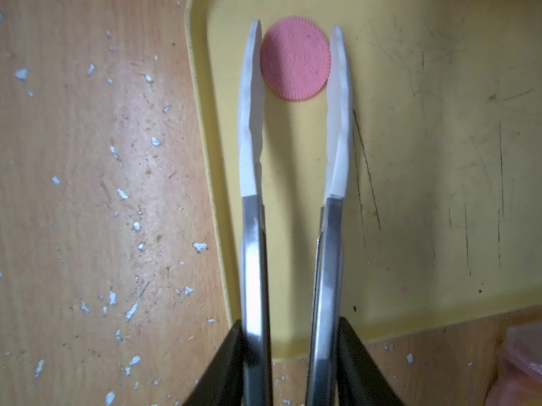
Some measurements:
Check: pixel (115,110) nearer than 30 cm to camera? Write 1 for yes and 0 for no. 1
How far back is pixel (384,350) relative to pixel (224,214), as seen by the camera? The range offset of pixel (384,350) beyond pixel (224,214) is 3 cm.
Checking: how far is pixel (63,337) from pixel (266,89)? As the crow flies, pixel (63,337) to pixel (266,89) is 19 cm.
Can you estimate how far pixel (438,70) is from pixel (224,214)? The Euclidean distance from pixel (224,214) to pixel (438,70) measures 16 cm.
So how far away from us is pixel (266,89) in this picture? From where the picture was taken, pixel (266,89) is about 14 cm away.
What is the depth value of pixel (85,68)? The distance between the lens and pixel (85,68) is 13 cm.
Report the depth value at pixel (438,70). From the lens, pixel (438,70) is about 14 cm away.
